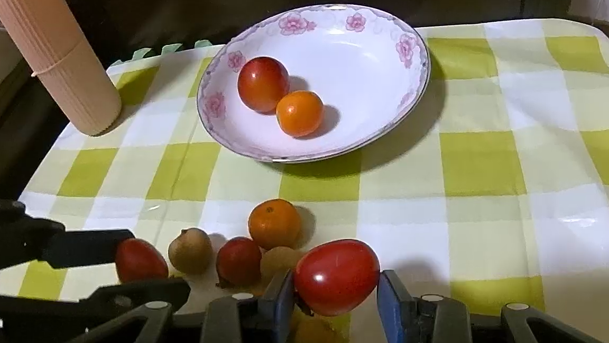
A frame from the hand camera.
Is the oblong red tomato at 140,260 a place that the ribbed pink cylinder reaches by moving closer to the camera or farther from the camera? closer
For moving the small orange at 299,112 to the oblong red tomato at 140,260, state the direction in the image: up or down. down
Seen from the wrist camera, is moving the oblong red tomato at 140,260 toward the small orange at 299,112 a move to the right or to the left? right
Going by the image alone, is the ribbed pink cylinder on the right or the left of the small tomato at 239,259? left
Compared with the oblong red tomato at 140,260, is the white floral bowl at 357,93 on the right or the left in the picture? right
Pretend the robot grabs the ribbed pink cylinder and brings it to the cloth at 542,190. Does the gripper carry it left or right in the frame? right
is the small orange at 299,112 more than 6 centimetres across No.
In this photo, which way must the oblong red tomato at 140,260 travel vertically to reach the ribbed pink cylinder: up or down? up
